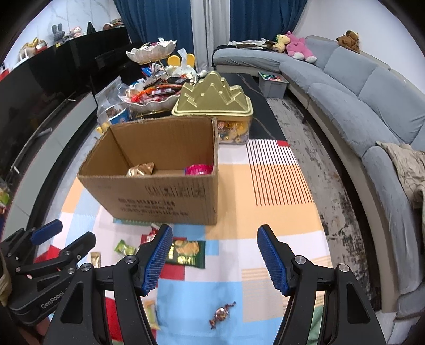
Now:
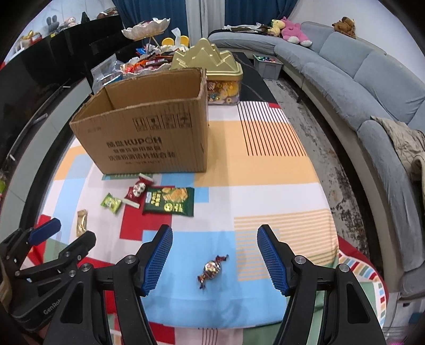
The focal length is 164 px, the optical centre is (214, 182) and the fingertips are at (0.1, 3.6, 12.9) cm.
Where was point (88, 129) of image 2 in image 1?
[97, 186]
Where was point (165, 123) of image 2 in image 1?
[178, 192]
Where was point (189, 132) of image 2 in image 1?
[202, 200]
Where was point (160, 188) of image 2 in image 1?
[173, 241]
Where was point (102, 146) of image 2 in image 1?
[113, 200]
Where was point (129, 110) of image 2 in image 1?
[141, 180]
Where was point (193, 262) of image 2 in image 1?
[204, 309]
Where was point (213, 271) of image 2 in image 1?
[222, 315]
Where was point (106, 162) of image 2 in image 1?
[117, 210]
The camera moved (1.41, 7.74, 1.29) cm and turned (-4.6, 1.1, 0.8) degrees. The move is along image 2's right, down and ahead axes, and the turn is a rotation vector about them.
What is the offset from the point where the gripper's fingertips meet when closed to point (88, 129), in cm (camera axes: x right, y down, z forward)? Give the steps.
Same point in image 1: (97, 186)
Lens distortion: too large to triangulate
Estimated depth: about 19.8 cm
Right of the camera: about -20.7 cm
Down from the camera: about -8.7 cm
Offset = (right, down, depth) - fingertips = (-20.7, -8.7, 19.8) - (0.1, 3.6, 12.9) = (-20.8, -12.3, 6.9) cm
Would closing now pinch that exact spot? no
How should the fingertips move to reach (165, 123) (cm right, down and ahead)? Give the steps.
Same point in image 1: (178, 192)
Lens distortion: too large to triangulate
Estimated depth: about 20.4 cm
Right of the camera: about -6.7 cm
Down from the camera: about -8.1 cm
Offset = (right, down, depth) - fingertips = (-6.7, -8.1, 20.4) - (0.1, 3.6, 12.9) = (-6.8, -11.7, 7.5) cm
Would closing now pinch that exact spot? no
